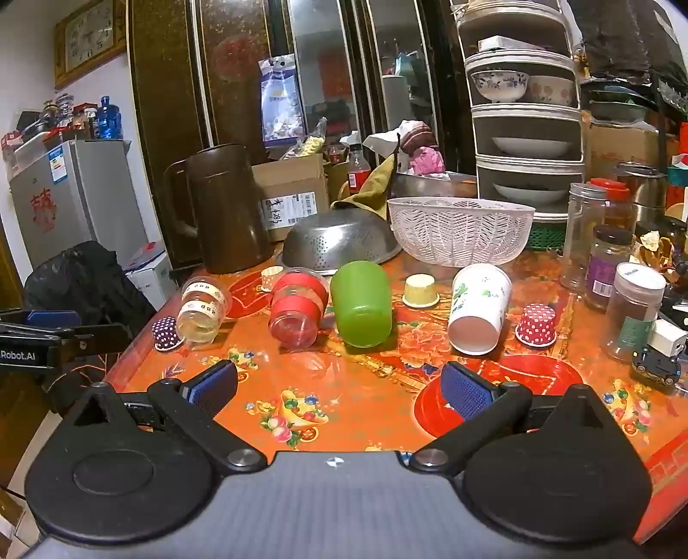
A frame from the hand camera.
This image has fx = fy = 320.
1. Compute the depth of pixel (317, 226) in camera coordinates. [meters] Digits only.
0.589
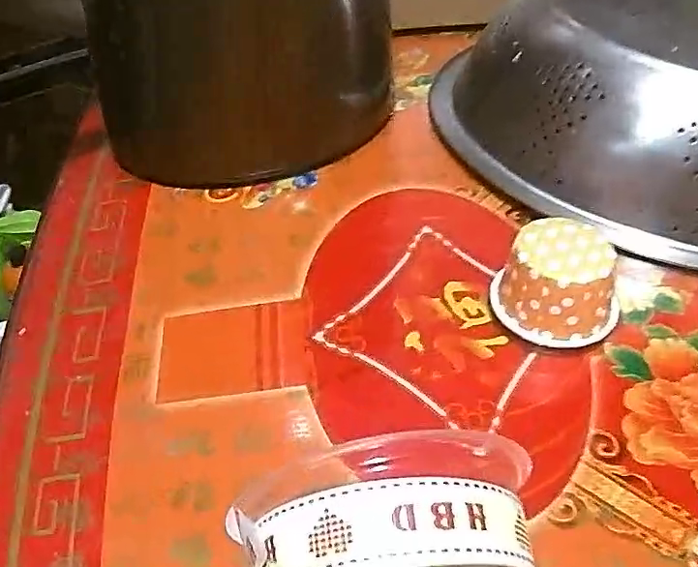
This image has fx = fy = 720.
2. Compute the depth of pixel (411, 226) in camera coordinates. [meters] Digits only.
0.316
